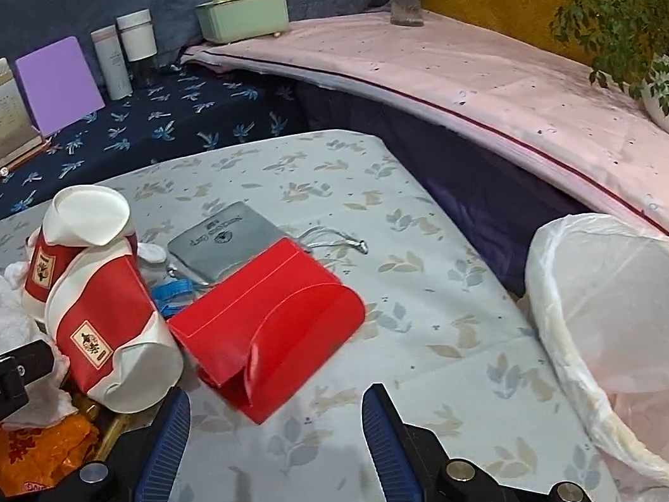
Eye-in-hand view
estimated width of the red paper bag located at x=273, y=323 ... 9.1 cm
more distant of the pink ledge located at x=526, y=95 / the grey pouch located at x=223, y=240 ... the pink ledge
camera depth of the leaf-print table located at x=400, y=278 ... 25.9 cm
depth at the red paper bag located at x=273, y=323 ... 19.8 cm
